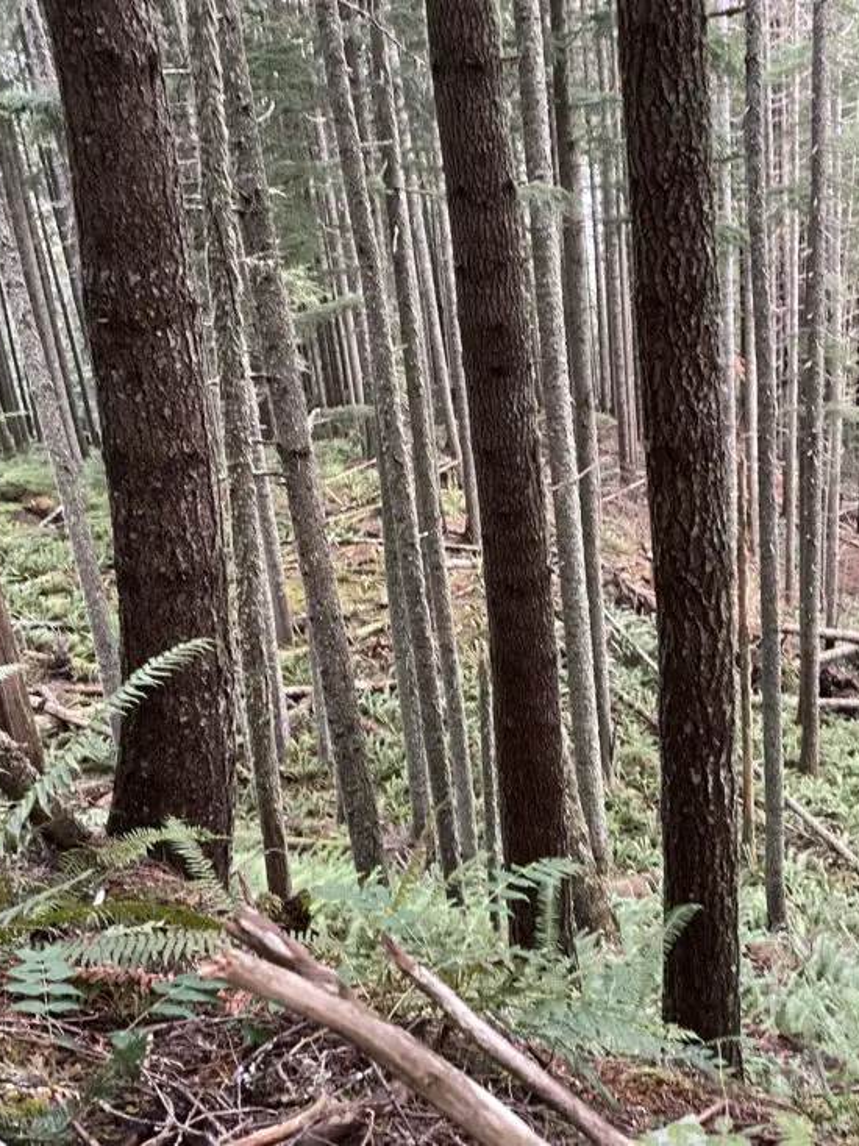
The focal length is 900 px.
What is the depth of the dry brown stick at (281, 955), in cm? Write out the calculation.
Edges: (235, 911), (347, 996)
Physical size: about 24.9 cm
Apparent size = sqrt((347 - 235)^2 + (996 - 911)^2) = 141 px
Depth = focal length * physical size / apparent size = 900 * 24.9 / 141 = 158.9 cm
